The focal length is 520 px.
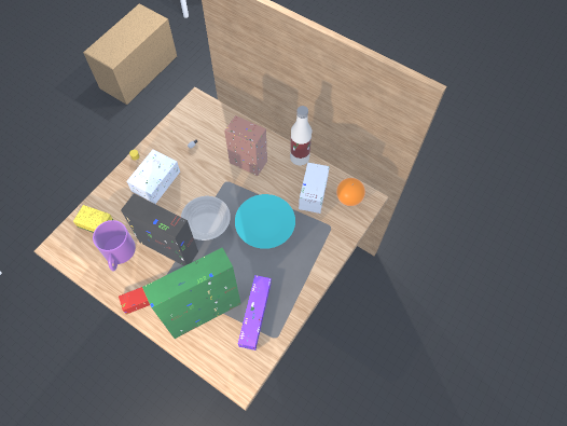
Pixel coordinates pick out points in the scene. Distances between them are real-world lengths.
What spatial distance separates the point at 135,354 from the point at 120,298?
0.72 meters

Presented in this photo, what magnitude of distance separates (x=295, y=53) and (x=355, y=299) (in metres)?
1.04

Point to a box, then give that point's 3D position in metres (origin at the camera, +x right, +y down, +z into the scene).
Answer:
[254, 313], at (-0.075, 0.259, 1.355)

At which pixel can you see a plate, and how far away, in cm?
(264, 221), 151.3 cm

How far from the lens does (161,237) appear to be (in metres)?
1.33

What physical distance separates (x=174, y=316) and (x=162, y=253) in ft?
0.93

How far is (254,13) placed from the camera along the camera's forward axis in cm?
144.9

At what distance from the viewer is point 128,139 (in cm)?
245.0

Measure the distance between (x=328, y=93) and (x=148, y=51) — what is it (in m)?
1.28

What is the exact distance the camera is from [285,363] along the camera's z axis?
198.9cm

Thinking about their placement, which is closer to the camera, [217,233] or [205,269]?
[205,269]

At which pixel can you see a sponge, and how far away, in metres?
(91, 218), 1.477 metres

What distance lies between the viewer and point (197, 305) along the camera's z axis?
1.25 metres

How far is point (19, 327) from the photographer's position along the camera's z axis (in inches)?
80.51

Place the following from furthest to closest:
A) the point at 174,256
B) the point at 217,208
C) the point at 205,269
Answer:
the point at 217,208
the point at 174,256
the point at 205,269

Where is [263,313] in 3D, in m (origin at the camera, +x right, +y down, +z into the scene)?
(-0.053, 0.261, 1.371)

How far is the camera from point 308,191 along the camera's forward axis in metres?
1.48

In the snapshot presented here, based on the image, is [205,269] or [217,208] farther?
[217,208]

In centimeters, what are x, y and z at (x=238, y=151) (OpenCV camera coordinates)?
(-13.1, -17.8, 151.6)

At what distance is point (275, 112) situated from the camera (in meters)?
1.78
